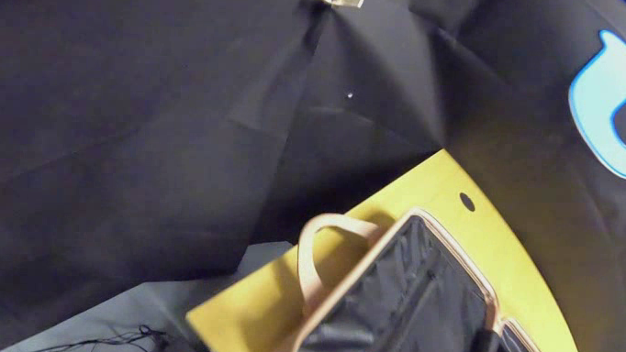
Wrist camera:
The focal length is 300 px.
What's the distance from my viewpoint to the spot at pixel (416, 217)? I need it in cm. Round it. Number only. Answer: 36
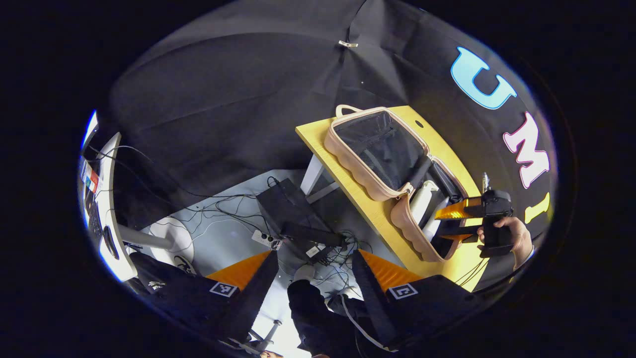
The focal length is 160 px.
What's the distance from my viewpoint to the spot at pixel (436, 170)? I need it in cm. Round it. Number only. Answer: 42
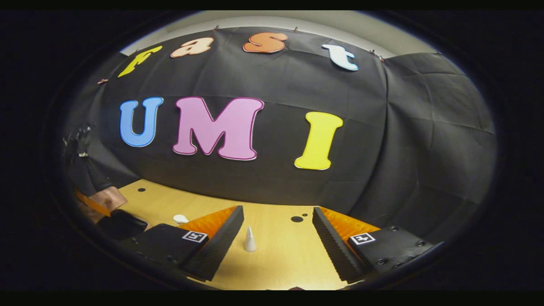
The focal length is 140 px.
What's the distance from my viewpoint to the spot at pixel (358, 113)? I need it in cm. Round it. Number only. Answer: 53
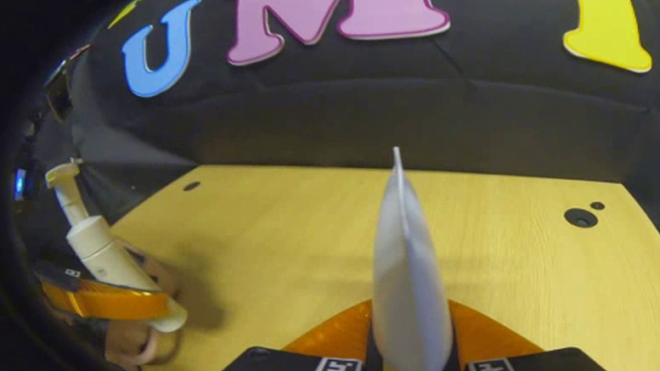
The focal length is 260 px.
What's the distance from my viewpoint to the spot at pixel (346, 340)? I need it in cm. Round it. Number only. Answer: 9
